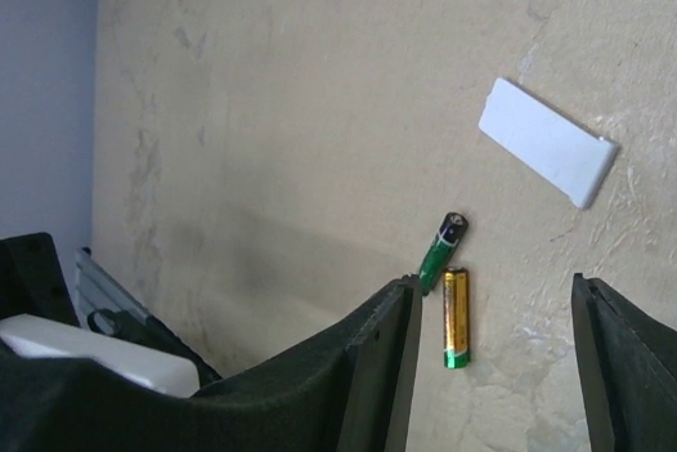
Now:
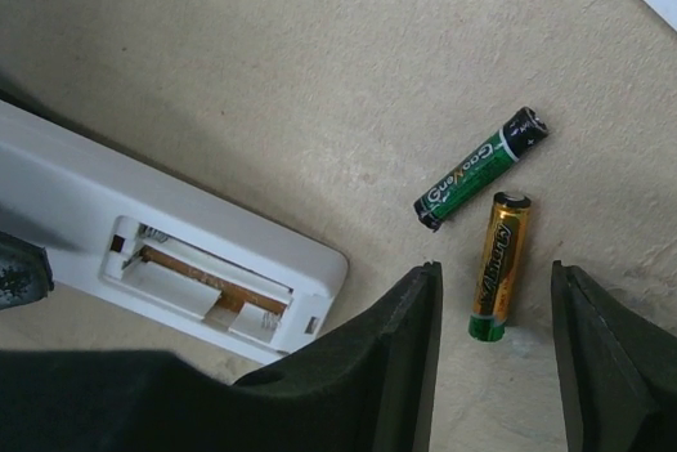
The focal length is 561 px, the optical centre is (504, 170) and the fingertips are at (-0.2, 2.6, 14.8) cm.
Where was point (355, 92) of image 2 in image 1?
[389, 221]
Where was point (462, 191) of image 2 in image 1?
[428, 268]
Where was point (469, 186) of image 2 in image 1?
[433, 265]
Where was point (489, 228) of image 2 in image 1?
[444, 290]
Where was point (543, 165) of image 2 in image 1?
[471, 247]
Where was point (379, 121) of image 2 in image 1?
[400, 236]
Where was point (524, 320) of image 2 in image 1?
[479, 355]
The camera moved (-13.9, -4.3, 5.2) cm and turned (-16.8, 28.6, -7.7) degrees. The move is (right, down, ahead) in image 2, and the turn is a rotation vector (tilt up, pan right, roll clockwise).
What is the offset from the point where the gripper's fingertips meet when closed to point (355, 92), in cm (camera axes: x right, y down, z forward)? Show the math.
Match in image 1: (389, 221)
Lens distortion: small
Without the rotation = (389, 221) rotated by (16.8, -28.6, 7.7) degrees = (25, -3)
Shift in x = 25 - 355 = -330 px
Pixels from centre = 25 - 504 = -479 px
Depth = (focal length × move right - pixels from centre × move ahead) / shift = (561 × (-13.9) - (-479) × 5.2) / (-330) = (-7797.9 - (-2490.8)) / (-330) = -5307.1 / (-330) = 16.1 cm
Right of the camera = (x - centre x) × depth / focal length = (355 - 504) × 16.1 / 561 = -4.3 cm
Down from the camera = (y - centre y) × depth / focal length = (92 - 170) × 16.1 / 561 = -2.2 cm
From the fingertips = (right, down, depth) - fingertips = (-4.3, -2.2, 16.1) - (-0.2, 2.6, 14.8) = (-4.1, -4.8, 1.3) cm
Would closing now pinch that exact spot? no
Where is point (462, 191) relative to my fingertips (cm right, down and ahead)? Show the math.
Match in image 1: (428, 268)
Lens distortion: small
Without the rotation = (428, 268) rotated by (16.8, -28.6, 7.7) degrees = (88, 66)
Shift in x = 88 - 462 = -374 px
Pixels from centre = 88 - 504 = -416 px
Depth = (focal length × move right - pixels from centre × move ahead) / shift = (561 × (-13.9) - (-416) × 5.2) / (-374) = (-7797.9 - (-2163.2)) / (-374) = -5634.7 / (-374) = 15.1 cm
Right of the camera = (x - centre x) × depth / focal length = (462 - 504) × 15.1 / 561 = -1.1 cm
Down from the camera = (y - centre y) × depth / focal length = (191 - 170) × 15.1 / 561 = 0.6 cm
From the fingertips = (right, down, depth) - fingertips = (-1.1, 0.6, 15.1) - (-0.2, 2.6, 14.8) = (-0.9, -2.0, 0.3) cm
Would closing now pinch that exact spot? no
